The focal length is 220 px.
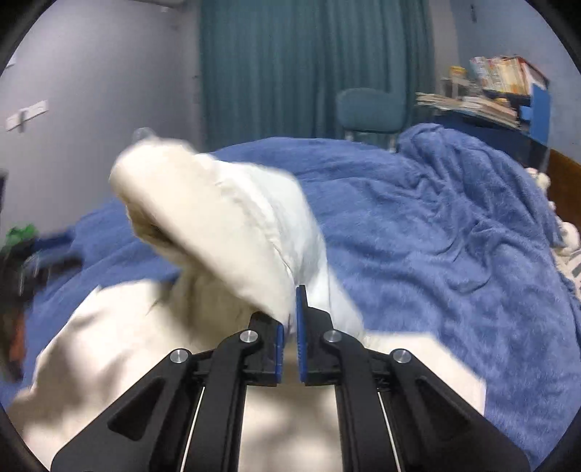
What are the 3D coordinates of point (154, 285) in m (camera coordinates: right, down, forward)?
(-0.215, 0.075, 0.300)

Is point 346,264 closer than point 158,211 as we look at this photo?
No

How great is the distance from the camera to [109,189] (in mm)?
1306

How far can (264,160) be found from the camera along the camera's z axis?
2.114 ft

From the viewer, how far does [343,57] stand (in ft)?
4.703

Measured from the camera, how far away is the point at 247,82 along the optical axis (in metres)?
1.747

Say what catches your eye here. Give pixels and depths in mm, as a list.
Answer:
- lifted cream garment [225,232]: 90 mm
- bed [417,225]: 420 mm

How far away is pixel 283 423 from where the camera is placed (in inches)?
6.00

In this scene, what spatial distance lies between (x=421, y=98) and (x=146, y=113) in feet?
7.215

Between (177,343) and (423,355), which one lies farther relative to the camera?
(177,343)

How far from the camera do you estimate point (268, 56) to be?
156.1cm

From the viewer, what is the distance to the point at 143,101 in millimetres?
1360

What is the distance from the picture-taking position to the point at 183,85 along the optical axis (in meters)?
1.784

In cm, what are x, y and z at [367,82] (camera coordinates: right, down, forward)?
(65.9, -134.7, 150.7)

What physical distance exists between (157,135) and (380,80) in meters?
2.078

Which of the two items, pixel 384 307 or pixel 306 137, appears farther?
pixel 306 137

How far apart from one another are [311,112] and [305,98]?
14.4cm

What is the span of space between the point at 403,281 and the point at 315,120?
6.347 ft
